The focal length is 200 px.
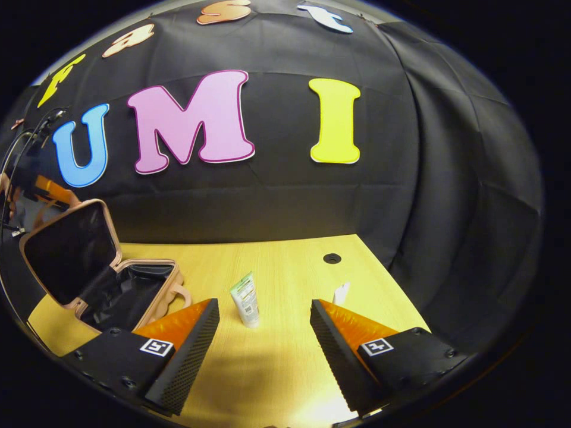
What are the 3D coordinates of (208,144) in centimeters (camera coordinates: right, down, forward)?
(-19.8, -21.3, 44.3)

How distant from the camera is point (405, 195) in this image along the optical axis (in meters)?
0.649

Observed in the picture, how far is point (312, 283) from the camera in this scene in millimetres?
461

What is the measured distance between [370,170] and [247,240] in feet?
1.644

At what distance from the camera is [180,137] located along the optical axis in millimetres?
414

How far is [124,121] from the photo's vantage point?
33.8 cm

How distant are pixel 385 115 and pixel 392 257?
0.667 meters

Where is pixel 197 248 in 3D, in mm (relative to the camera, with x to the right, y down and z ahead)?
(-313, 140, 622)

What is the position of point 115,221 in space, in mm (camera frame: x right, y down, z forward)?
(-629, 26, 499)

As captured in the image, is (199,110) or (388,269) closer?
(199,110)

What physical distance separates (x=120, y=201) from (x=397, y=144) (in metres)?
0.984

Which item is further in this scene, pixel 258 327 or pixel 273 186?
pixel 273 186

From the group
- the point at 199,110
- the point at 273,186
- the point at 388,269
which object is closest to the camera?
the point at 199,110

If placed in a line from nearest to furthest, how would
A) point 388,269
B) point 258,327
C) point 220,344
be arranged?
point 220,344, point 258,327, point 388,269

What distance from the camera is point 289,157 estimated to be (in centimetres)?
51.3

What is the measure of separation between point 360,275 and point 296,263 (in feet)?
0.640

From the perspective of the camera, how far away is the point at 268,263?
552 mm

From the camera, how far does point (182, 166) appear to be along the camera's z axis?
0.457 m

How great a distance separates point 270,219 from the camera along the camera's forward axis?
0.607 metres

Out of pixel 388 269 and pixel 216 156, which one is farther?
pixel 388 269

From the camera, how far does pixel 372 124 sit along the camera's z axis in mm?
515

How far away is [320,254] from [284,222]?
16.7 centimetres

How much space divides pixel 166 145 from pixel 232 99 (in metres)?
0.229
